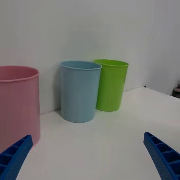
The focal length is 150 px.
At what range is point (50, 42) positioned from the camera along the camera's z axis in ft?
1.817

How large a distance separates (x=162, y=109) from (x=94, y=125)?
41.2 centimetres

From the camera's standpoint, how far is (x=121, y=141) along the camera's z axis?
50.0 cm

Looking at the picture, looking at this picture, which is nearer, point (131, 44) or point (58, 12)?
point (58, 12)

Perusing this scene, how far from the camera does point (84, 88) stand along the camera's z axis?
540 millimetres

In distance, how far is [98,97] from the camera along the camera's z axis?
2.256ft

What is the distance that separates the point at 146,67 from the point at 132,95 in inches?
9.94

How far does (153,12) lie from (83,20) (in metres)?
0.500

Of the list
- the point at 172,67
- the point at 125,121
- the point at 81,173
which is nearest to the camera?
the point at 81,173

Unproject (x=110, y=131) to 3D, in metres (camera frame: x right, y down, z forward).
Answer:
(0.078, 0.158, 0.549)

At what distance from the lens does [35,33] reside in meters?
0.513

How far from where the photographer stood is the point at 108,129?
0.558m

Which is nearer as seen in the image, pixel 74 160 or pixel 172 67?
pixel 74 160

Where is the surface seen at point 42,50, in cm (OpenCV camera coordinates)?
(-17.4, -14.6, 54.5)

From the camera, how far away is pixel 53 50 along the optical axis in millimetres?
572

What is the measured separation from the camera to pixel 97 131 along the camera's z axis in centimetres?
54.7

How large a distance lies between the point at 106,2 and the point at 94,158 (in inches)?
24.48

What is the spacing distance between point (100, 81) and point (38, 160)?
0.396 meters

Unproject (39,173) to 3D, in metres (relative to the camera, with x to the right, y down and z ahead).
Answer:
(-0.127, 0.211, 0.361)

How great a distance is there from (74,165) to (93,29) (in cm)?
54.1

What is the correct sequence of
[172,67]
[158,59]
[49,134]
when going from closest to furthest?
[49,134] → [158,59] → [172,67]

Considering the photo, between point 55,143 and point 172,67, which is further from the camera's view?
point 172,67

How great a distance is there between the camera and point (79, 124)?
22.75 inches
